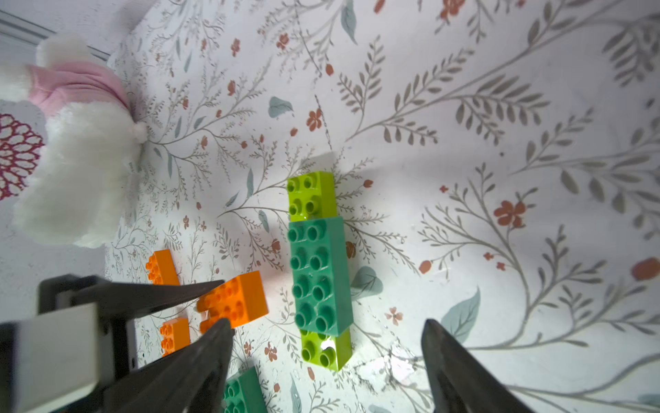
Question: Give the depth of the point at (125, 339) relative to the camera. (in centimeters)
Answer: Its depth is about 16 cm.

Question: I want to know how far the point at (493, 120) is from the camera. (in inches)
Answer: Looks like 5 in.

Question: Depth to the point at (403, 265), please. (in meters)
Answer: I'd estimate 0.15 m.

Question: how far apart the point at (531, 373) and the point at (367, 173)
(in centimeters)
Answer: About 13 cm, straight-line.

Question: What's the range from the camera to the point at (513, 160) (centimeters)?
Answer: I'd say 12 cm.

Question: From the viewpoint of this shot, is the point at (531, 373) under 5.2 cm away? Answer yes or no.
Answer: No

